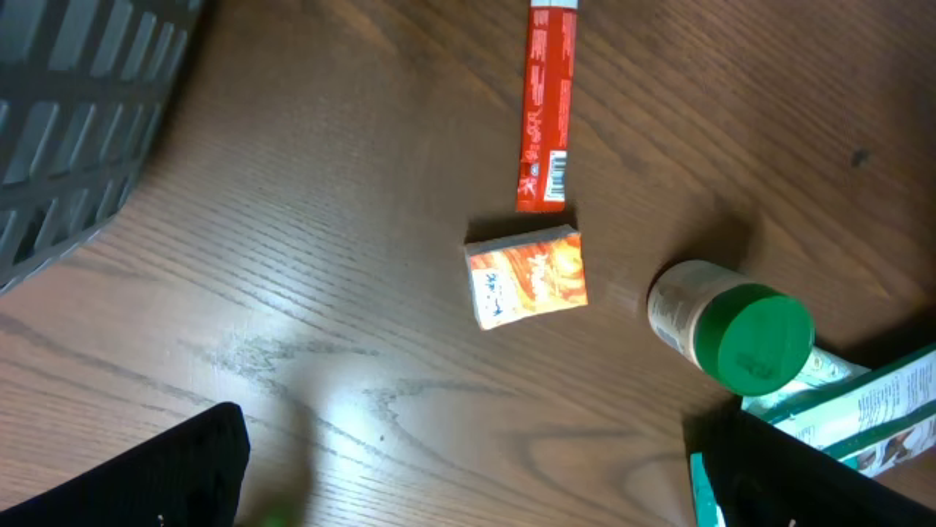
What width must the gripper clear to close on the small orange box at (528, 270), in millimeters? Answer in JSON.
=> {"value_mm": 51}
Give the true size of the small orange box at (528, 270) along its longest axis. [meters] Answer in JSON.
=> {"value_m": 0.072}
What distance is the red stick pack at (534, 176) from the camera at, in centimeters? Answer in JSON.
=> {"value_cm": 30.4}
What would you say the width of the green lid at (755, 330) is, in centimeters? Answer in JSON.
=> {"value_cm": 6.9}
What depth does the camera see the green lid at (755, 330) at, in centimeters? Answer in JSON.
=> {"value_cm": 27.8}
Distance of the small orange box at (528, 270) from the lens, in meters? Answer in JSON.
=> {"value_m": 0.297}
